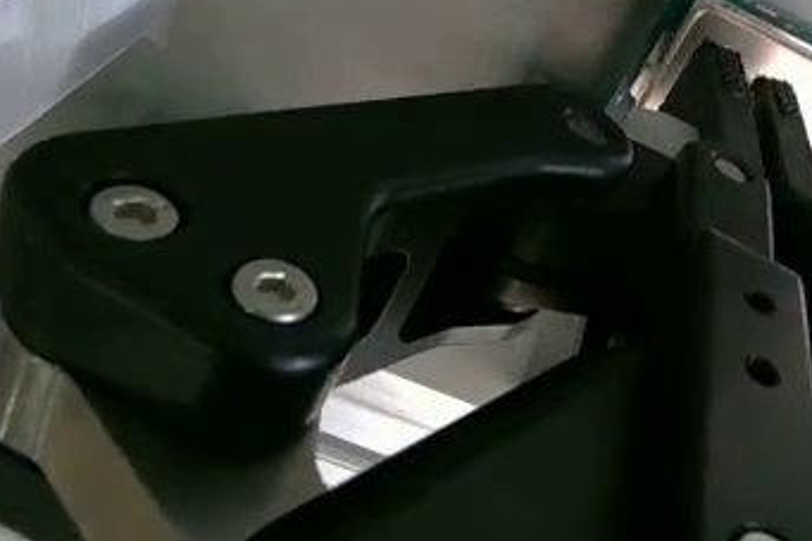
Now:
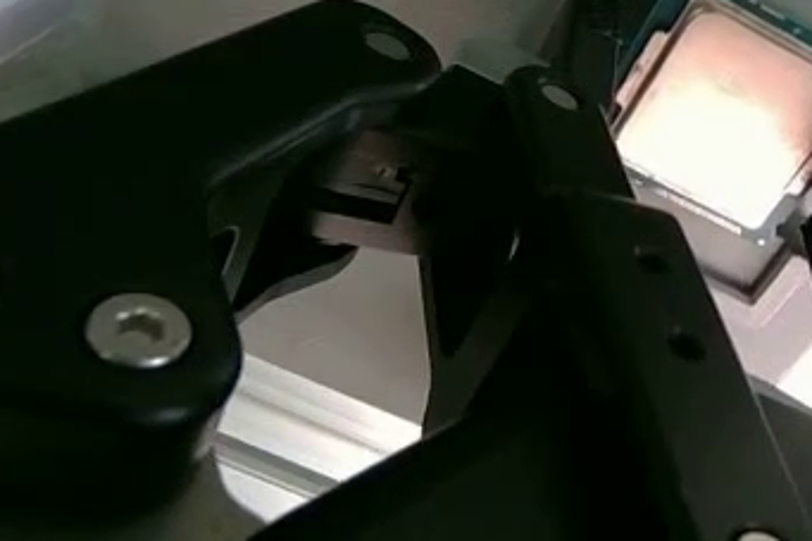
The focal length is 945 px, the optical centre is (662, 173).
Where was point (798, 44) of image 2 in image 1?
[790, 38]
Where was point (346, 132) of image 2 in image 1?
moved
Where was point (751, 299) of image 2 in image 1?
hidden
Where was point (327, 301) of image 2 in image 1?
hidden
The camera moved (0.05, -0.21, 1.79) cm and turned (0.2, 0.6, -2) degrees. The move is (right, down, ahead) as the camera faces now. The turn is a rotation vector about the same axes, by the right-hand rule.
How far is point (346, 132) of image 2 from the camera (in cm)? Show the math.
In image 1: it moved, so can't triangulate
Depth by eye: about 10.1 cm
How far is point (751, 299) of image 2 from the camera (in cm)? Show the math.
In image 1: hidden, so can't triangulate
Depth by eye: about 16.8 cm
